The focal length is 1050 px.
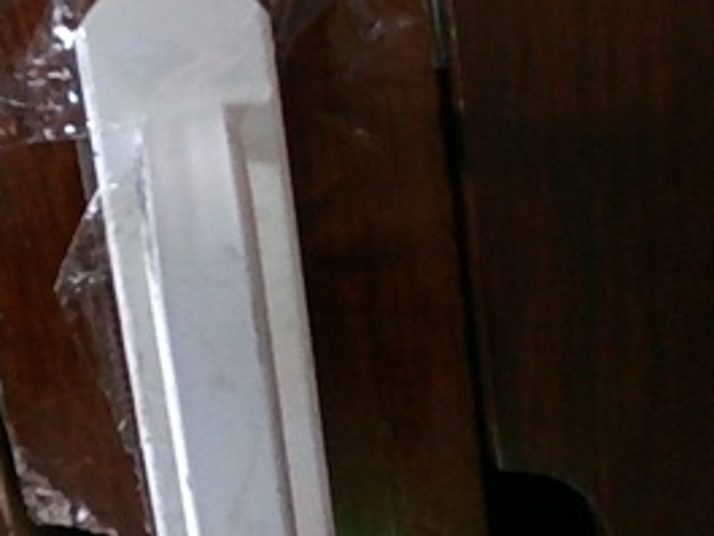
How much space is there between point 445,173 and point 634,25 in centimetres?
3.8

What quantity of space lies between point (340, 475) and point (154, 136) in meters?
0.074

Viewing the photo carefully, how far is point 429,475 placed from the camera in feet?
0.609

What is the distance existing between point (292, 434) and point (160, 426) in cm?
2.8

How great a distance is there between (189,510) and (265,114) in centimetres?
6.0

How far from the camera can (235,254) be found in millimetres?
136

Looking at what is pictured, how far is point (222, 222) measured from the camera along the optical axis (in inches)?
5.33

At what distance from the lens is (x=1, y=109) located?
0.159 m

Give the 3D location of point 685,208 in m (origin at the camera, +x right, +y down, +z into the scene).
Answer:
(0.055, -0.010, 0.178)

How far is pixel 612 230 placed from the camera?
17.8cm

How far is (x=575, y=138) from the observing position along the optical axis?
172 millimetres

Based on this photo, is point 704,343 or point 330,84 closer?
point 330,84

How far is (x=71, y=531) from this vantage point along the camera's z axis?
18.4cm

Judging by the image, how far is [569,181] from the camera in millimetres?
174

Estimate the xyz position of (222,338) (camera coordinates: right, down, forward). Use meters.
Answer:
(-0.018, 0.009, 0.139)

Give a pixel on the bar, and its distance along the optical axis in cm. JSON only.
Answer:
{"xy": [222, 456], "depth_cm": 14.3}
